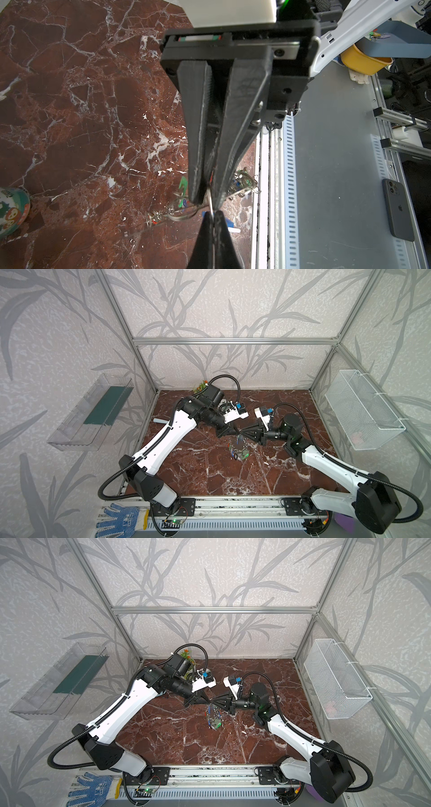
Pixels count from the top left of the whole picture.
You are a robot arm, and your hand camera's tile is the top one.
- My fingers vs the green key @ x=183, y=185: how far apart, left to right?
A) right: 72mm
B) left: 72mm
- B) left: 72mm
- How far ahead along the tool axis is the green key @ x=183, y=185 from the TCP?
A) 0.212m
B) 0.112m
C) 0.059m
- A) 0.212m
